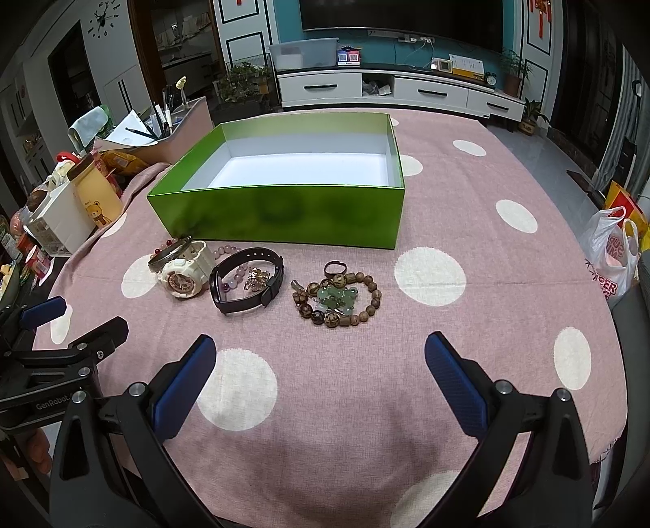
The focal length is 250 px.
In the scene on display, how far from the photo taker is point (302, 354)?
18.6 cm

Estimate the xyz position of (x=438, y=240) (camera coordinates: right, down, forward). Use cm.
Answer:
(12.5, -2.5, 24.6)

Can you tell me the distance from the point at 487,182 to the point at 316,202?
0.943ft

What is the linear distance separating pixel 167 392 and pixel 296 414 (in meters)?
0.12

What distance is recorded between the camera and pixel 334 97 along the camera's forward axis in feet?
5.00

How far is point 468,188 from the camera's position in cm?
30.1

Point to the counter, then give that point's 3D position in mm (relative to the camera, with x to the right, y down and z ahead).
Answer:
(379, 386), at (43, 90, 165)

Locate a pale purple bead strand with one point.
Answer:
(239, 271)

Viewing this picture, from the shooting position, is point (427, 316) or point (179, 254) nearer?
point (427, 316)

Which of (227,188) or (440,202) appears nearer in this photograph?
(227,188)

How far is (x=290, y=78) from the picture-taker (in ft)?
4.62

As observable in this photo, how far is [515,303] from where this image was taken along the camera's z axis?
0.617 feet

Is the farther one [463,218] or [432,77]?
[432,77]

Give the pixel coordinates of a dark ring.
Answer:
(334,267)

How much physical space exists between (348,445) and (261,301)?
0.443 feet

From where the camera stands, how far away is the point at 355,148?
35.9 centimetres

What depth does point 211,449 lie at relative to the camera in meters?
0.14

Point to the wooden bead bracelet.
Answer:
(339, 298)

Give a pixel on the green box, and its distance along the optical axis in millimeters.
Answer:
(284, 215), 226 millimeters

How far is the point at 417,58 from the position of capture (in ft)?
4.58

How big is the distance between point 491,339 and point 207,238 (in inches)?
12.31

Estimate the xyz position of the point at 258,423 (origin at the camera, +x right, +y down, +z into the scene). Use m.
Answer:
(-0.047, 0.118, 0.152)
